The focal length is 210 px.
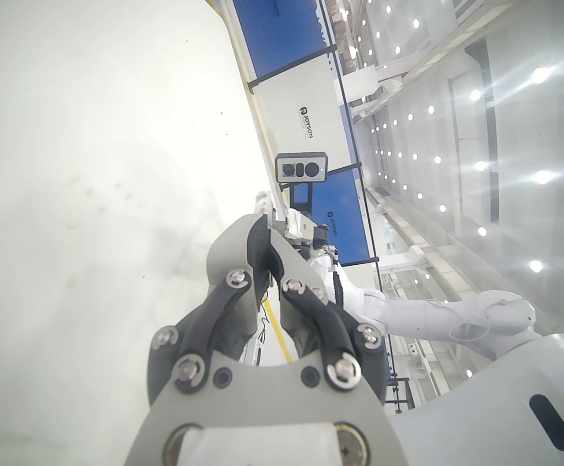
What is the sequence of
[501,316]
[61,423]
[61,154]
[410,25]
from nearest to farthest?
[61,423] → [61,154] → [501,316] → [410,25]

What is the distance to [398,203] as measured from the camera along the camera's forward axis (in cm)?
644.2

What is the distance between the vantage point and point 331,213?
2949 millimetres

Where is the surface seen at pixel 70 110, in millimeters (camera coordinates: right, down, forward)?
(-172, -103, 164)

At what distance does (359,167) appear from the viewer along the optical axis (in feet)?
8.647

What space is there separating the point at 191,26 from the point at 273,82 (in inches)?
102.53

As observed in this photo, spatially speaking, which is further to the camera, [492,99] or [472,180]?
[472,180]

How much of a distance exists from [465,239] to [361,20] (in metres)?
5.676

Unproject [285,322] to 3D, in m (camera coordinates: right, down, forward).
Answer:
(0.005, 0.041, 0.096)

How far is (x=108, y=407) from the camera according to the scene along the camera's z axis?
157 mm

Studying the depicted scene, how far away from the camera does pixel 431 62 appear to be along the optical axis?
13.201 feet

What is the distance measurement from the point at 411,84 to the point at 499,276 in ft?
15.359

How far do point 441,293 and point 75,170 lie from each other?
21.313 ft

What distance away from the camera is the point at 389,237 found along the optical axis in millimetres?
5789

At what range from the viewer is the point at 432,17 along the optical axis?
3.625m

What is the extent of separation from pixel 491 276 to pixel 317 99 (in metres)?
4.794

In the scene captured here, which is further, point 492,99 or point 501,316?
point 492,99

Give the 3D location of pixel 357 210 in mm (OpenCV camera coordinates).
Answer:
(1128, -297, 2833)

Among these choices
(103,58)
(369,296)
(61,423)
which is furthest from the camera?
(369,296)

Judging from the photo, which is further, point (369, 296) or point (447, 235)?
point (447, 235)

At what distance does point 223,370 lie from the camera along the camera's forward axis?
0.200ft

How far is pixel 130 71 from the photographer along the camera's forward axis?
0.753 ft

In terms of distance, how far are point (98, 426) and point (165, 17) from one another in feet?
1.680
